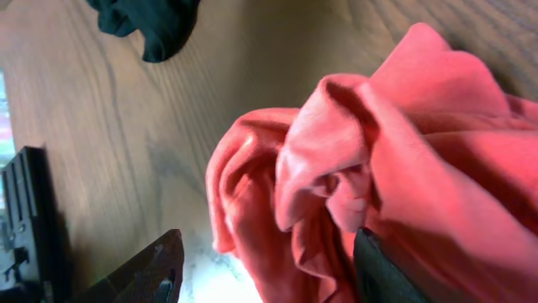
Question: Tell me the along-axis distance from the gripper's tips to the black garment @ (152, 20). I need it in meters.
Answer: 0.229m.

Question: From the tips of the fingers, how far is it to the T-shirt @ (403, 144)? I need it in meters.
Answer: 0.057m.

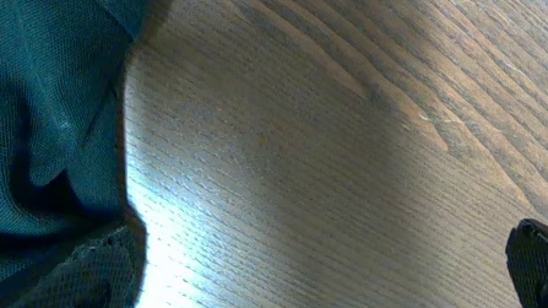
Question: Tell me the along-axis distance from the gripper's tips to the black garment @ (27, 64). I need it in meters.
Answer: 0.058m.

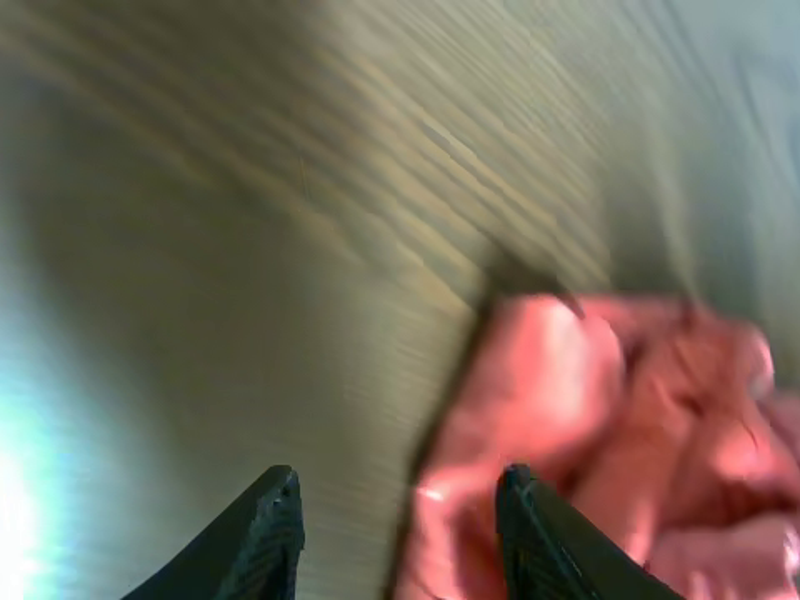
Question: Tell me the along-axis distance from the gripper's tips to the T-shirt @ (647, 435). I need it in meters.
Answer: 0.112m.

